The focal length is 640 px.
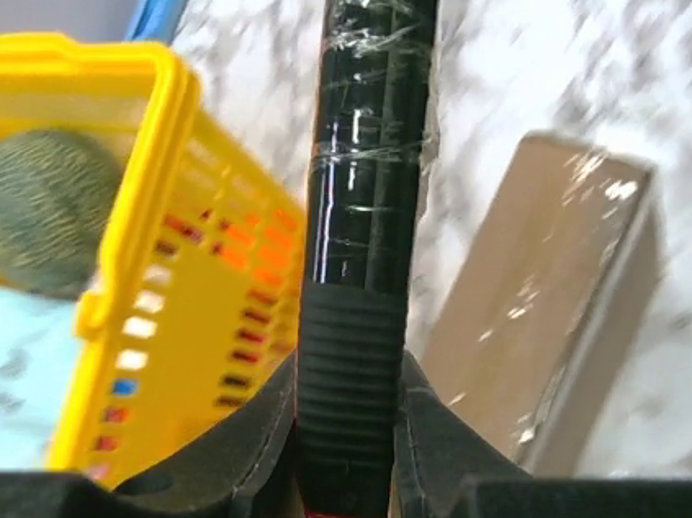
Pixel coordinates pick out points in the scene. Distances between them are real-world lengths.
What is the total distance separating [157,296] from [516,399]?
216 mm

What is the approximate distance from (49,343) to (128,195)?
187 mm

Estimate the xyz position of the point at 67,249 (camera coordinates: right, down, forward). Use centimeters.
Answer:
(-19.7, -0.7, 46.5)

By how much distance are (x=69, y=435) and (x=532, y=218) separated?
0.250 m

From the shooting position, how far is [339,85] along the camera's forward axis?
9.8 cm

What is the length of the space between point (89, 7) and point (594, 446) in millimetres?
688

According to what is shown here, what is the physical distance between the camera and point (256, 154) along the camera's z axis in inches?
24.60

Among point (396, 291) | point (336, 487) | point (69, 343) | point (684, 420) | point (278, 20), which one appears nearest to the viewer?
point (336, 487)

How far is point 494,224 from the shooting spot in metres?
0.297

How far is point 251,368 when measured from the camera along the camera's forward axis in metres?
0.486

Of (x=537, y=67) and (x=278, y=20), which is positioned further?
(x=278, y=20)

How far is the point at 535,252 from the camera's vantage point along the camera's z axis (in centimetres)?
28.4

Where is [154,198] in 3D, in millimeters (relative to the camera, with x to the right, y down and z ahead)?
(-103, -32, 353)

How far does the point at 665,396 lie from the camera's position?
403mm

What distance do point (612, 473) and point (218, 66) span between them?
1.768ft

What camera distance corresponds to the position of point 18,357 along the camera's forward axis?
48.0 cm

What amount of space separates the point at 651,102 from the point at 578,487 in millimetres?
501

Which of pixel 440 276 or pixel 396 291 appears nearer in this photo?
pixel 396 291

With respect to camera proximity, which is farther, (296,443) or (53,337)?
(53,337)

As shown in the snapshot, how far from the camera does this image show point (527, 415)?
0.264m

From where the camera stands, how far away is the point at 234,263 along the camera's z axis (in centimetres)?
44.8

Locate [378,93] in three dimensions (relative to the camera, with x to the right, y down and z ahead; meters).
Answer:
(0.005, -0.025, 0.097)

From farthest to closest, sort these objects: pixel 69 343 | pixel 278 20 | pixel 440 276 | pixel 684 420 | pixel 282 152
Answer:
pixel 278 20 > pixel 282 152 > pixel 440 276 > pixel 69 343 > pixel 684 420
